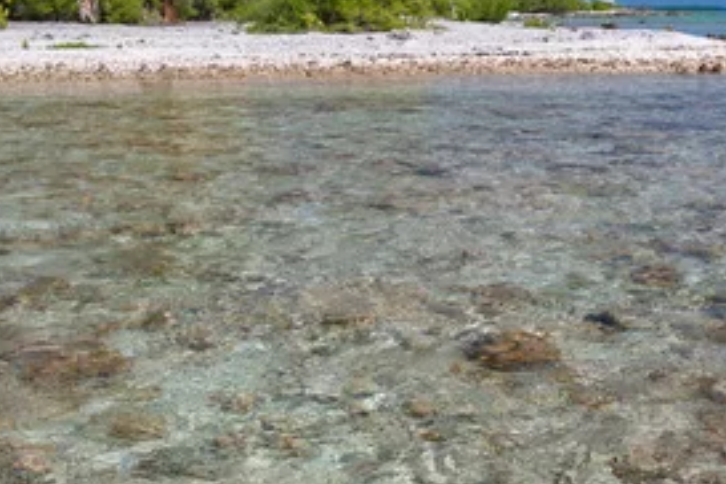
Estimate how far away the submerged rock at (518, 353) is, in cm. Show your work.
Endpoints: (464, 354), (556, 347)
Real span ≈ 35.6 cm
Span in the image = √((556 − 464)² + (354 − 347)²) = 92 px
Focal length ≈ 1140 px
Depth = focal length × real span ÷ span in the image = 1140 × 35.6 ÷ 92 = 441.1 cm
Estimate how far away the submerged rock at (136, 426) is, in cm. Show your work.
Endpoints: (108, 426), (164, 426)
Real span ≈ 17.8 cm
Span in the image = 164 − 108 = 56 px
Depth = focal length × real span ÷ span in the image = 1140 × 17.8 ÷ 56 = 362.4 cm
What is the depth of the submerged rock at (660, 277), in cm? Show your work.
Endpoints: (630, 276), (682, 276)
Real span ≈ 25.4 cm
Span in the image = 682 − 630 = 52 px
Depth = focal length × real span ÷ span in the image = 1140 × 25.4 ÷ 52 = 556.8 cm
